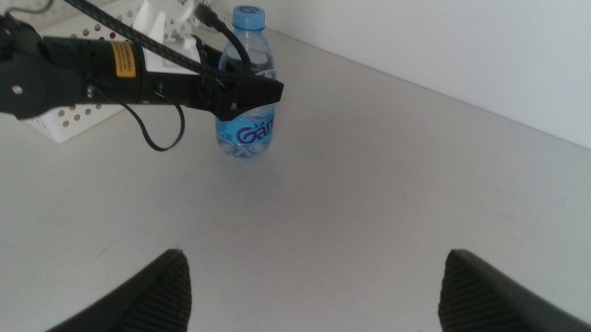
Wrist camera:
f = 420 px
How far forward is the bottle at (248, 132), measured from the fingertips along where the gripper points? ~35.2 centimeters
Does the extended centerline of the gripper come within 4 centimeters of the bottle at (248, 132)? no
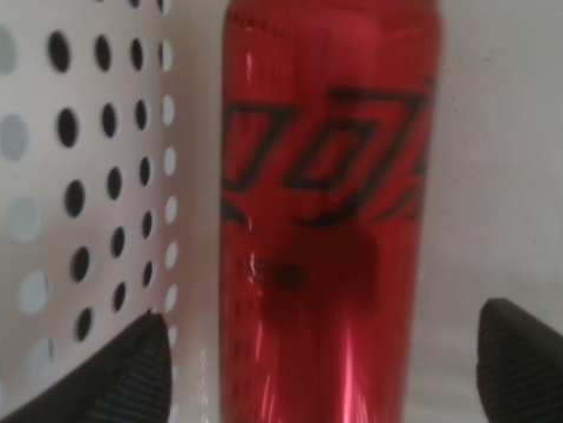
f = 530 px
How far forward is the red can at (327, 212), measured from the fingertips along where the gripper points? ~2.6 centimeters
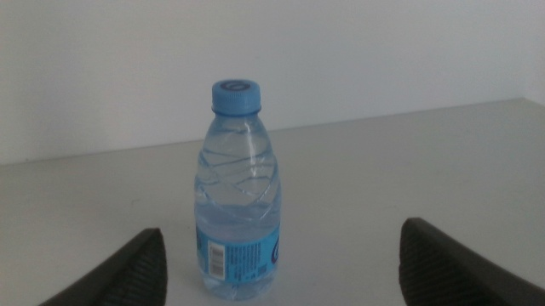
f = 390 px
How far forward is the bottle at (237, 195), measured from the fingertips along where the gripper points? ~14.3 centimeters
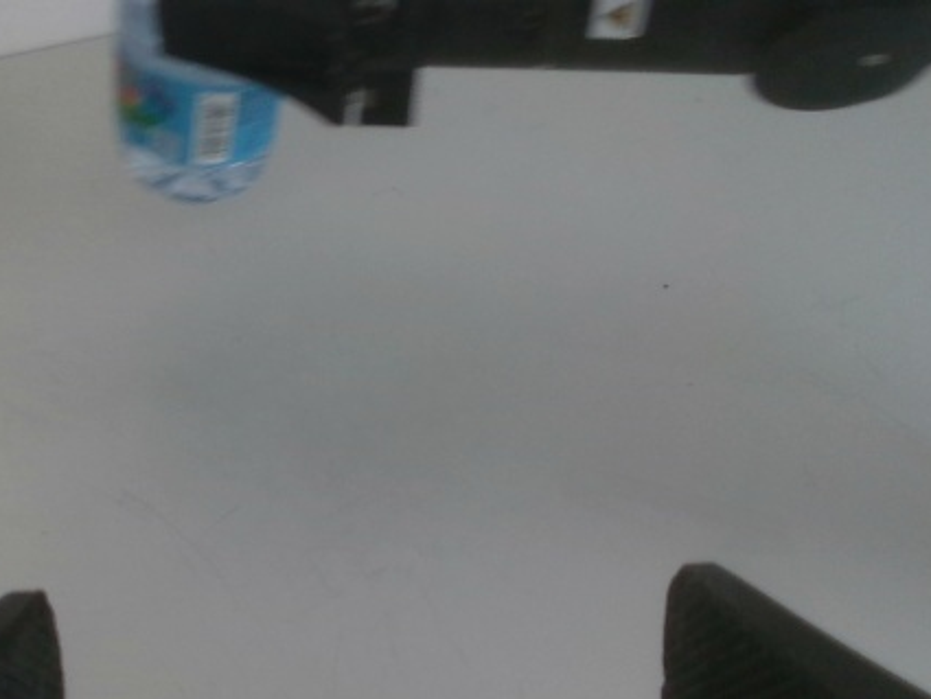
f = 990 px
How far forward is the held bottle at (191, 110), measured from the fingertips along where the gripper points? ~26.2 centimeters
